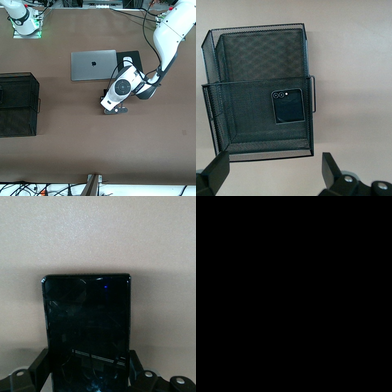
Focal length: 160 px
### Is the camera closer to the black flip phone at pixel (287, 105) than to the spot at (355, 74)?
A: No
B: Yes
B

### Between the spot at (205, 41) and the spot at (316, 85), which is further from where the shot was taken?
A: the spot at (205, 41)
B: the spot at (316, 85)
B

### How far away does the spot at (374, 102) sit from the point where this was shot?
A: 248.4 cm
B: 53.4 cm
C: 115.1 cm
B

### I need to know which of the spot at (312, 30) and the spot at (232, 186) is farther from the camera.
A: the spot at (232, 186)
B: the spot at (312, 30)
A

